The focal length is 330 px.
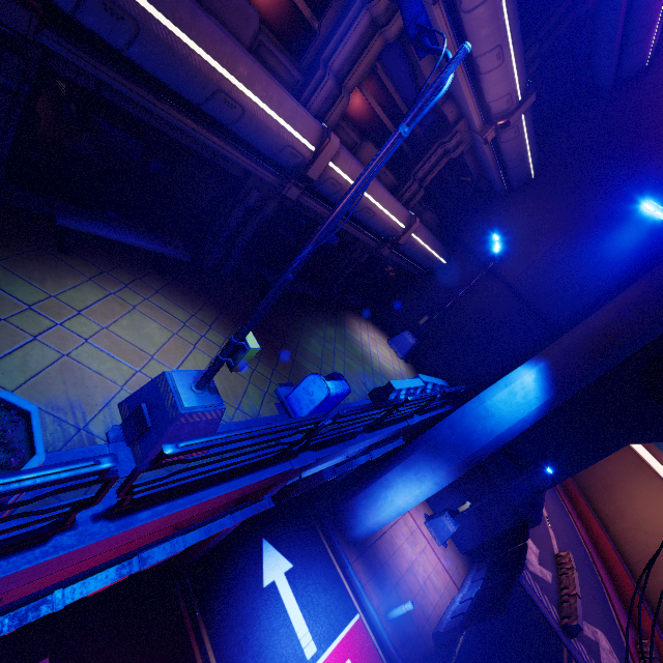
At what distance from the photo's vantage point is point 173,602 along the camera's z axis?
7.33 m

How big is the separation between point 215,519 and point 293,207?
26.5ft

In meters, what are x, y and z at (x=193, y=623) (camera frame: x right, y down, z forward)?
(-3.05, 6.42, 7.30)

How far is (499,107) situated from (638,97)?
22.7ft

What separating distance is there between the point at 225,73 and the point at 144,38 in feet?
3.93

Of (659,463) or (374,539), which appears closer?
(374,539)

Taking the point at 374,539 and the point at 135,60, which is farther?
the point at 374,539

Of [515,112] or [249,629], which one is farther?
[515,112]

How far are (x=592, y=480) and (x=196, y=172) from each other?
1718 inches

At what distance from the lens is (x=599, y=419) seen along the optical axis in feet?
43.0

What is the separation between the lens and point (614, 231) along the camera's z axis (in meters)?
12.7

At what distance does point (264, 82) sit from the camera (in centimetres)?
588

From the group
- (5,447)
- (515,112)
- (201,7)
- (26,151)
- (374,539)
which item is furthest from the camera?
(374,539)

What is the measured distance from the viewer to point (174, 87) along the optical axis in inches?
212

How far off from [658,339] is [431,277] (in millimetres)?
8668

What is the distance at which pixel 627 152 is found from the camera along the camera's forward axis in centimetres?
1202

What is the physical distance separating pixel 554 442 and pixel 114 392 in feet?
52.1

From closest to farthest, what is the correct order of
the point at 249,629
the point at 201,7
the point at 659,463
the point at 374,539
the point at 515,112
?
the point at 201,7 < the point at 249,629 < the point at 515,112 < the point at 374,539 < the point at 659,463

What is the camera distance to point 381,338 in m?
15.3

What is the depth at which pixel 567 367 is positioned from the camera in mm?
10336

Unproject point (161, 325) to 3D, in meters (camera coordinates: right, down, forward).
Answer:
(-3.36, -0.11, 6.54)

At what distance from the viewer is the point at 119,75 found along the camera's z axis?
4.99m

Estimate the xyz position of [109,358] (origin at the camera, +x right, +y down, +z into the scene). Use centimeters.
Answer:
(-353, 44, 527)
